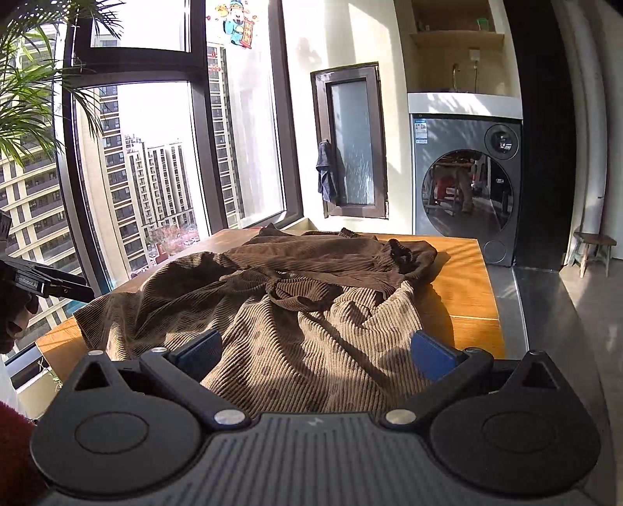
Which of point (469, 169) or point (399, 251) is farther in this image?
point (469, 169)

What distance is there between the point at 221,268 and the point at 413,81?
1674 millimetres

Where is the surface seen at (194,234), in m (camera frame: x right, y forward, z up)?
(-0.616, 1.370, 0.142)

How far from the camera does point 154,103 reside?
100.4 cm

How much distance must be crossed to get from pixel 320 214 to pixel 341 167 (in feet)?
1.169

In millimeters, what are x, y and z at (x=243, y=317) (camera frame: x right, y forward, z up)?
(-76, 296, -57)

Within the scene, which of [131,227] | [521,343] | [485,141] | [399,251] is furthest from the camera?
[485,141]

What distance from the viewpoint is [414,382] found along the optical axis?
21.2 centimetres

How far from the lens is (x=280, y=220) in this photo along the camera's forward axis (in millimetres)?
1868

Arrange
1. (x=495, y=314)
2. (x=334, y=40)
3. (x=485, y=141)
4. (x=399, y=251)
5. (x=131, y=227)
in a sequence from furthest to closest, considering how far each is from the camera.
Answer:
1. (x=334, y=40)
2. (x=485, y=141)
3. (x=131, y=227)
4. (x=399, y=251)
5. (x=495, y=314)

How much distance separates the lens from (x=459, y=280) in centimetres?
37.5

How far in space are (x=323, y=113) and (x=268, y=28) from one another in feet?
2.467

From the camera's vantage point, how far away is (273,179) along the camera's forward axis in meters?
1.917

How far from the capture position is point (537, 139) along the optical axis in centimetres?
106.3

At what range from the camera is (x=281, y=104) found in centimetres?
169.3

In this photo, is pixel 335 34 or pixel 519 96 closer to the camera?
pixel 519 96

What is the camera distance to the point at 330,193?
1.812 m

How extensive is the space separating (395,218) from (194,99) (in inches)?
51.57

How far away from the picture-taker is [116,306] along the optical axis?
0.316m

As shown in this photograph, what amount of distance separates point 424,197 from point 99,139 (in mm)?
1596

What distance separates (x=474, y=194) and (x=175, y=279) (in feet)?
4.829

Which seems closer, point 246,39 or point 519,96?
point 519,96

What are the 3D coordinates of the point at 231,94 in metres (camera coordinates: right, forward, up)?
(-0.482, 1.404, 0.956)
